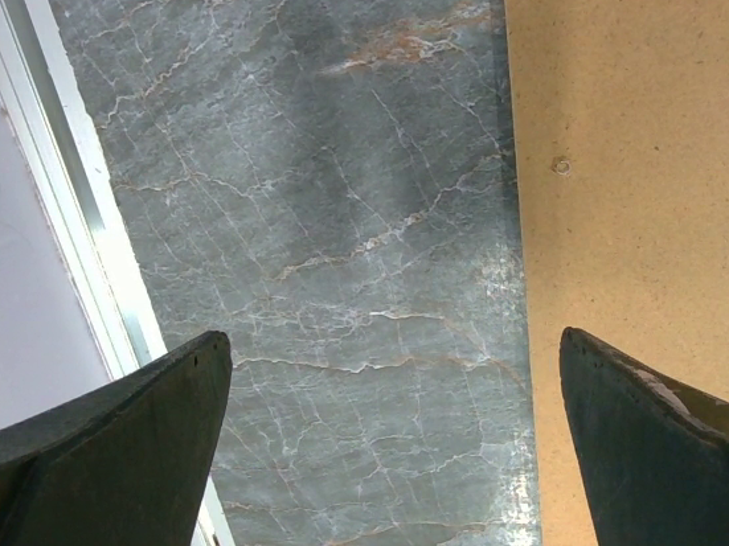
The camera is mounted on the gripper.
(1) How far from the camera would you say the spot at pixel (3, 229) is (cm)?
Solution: 26
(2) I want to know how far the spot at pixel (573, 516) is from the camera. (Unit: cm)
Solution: 20
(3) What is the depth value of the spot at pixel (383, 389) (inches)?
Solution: 8
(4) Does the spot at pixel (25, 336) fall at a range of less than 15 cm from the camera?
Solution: no
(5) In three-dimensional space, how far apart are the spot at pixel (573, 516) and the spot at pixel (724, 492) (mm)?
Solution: 149
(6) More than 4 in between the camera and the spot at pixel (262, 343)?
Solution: yes
